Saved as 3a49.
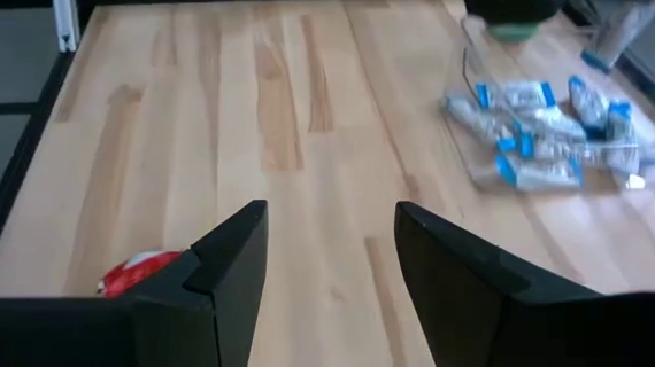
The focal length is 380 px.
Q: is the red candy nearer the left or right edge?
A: left
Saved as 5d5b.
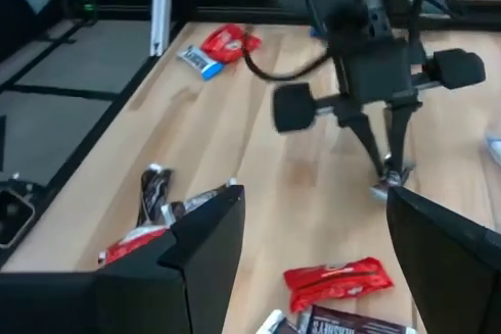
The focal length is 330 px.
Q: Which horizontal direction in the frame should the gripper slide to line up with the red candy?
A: right
